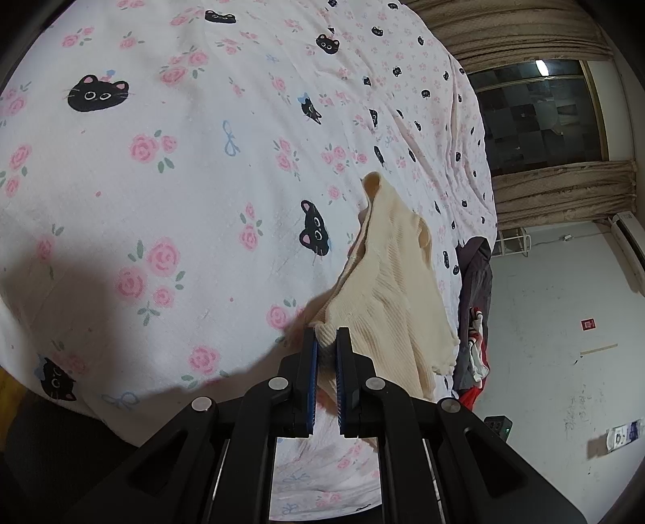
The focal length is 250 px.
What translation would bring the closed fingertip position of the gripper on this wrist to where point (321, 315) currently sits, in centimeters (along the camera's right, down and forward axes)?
(-0.1, -1.2, 0.1)

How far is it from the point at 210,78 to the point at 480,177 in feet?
3.35

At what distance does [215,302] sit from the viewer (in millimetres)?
92

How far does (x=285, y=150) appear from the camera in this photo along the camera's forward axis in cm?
13.5

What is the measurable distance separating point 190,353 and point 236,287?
1.35 inches

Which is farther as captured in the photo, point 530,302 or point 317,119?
point 530,302

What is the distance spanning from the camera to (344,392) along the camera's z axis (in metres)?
0.08

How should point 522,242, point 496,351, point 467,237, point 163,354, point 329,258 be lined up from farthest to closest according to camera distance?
point 522,242 → point 496,351 → point 467,237 → point 329,258 → point 163,354

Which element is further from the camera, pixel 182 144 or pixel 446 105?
pixel 446 105

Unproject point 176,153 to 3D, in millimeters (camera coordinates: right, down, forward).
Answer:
(-60, -48, 79)

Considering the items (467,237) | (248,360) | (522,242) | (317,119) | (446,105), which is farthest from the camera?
(522,242)

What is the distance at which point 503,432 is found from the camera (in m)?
0.30

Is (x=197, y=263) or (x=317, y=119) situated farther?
(x=317, y=119)

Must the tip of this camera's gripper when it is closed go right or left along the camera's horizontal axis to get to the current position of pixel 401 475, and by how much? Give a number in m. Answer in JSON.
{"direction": "right", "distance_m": 0.019}

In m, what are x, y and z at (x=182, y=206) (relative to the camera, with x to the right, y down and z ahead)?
(-0.055, -0.025, 0.082)

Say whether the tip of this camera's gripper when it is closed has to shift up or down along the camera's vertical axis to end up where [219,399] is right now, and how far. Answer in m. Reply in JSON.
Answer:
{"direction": "down", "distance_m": 0.019}

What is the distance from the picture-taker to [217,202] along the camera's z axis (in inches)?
3.73

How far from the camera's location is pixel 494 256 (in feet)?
6.33

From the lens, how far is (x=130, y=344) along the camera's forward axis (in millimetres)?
65

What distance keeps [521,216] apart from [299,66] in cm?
233.7

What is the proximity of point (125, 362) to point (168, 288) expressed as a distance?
0.111 ft

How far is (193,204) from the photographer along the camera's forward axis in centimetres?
8.6

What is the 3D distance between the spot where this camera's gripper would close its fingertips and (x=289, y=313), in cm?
2.3

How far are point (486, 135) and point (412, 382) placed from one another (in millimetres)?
2217

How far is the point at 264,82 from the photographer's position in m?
0.13

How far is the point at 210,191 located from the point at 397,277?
6.88 inches

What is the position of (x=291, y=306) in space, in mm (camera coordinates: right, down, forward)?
(-16, 17, 125)
